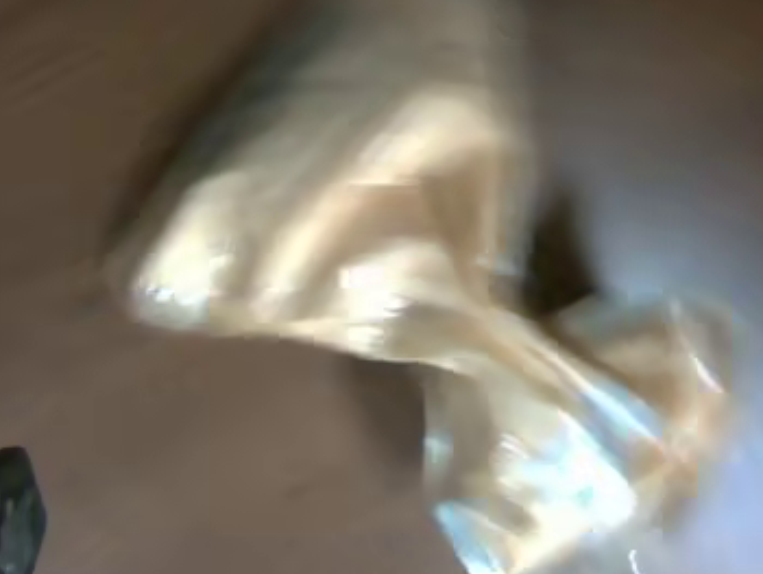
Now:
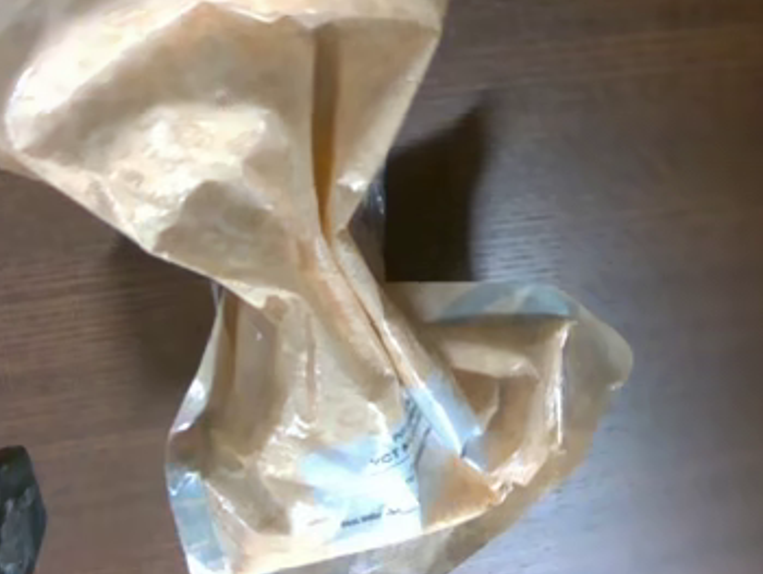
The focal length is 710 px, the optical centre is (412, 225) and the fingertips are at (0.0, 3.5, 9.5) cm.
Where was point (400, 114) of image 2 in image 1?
[496, 209]
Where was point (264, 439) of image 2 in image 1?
[489, 460]
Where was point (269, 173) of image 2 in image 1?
[427, 277]
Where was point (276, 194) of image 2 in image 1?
[436, 290]
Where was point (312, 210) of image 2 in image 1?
[463, 292]
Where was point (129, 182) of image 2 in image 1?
[341, 317]
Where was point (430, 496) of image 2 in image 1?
[630, 468]
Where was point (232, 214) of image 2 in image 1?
[413, 313]
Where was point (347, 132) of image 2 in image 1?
[466, 233]
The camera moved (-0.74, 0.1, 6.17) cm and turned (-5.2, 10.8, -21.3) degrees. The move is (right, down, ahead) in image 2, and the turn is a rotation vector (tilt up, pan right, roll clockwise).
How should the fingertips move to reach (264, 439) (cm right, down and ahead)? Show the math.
In image 1: (489, 460)
Lens distortion: small
Without the rotation = (489, 460) rotated by (5.2, -10.8, 21.3) degrees = (280, 380)
Parallax in y = 380 - 439 = -59 px
Pixels from centre = 380 - 225 = 155 px
Depth = (focal length * move down - pixels from centre * move ahead) / parallax = (710 * 0.1 - 155 * 6.17) / (-59) = (71 - 956.35) / (-59) = -885.35 / (-59) = 15.0 cm
Right of the camera = (x - centre x) * depth / focal length = (264 - 412) * 15.0 / 710 = -3.1 cm
Down from the camera = (y - centre y) * depth / focal length = (439 - 225) * 15.0 / 710 = 4.5 cm
Offset = (right, down, depth) - fingertips = (-3.1, 4.5, 15.0) - (0.0, 3.5, 9.5) = (-3.1, 1.0, 5.5) cm
Would the fingertips close on that exact spot? no
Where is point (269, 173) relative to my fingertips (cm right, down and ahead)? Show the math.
In image 1: (427, 277)
Lens distortion: small
Without the rotation = (427, 277) rotated by (5.2, -10.8, 21.3) degrees = (287, 191)
Parallax in x = 287 - 269 = 18 px
Pixels from centre = 287 - 412 = -125 px
Depth = (focal length * move right - pixels from centre * move ahead) / parallax = (710 * (-0.74) - (-125) * 6.17) / 18 = (-525.4 - (-771.25)) / 18 = 245.85 / 18 = 13.7 cm
Right of the camera = (x - centre x) * depth / focal length = (269 - 412) * 13.7 / 710 = -2.8 cm
Down from the camera = (y - centre y) * depth / focal length = (173 - 225) * 13.7 / 710 = -1.0 cm
Offset = (right, down, depth) - fingertips = (-2.8, -1.0, 13.7) - (0.0, 3.5, 9.5) = (-2.8, -4.5, 4.2) cm
Would the fingertips close on that exact spot? no
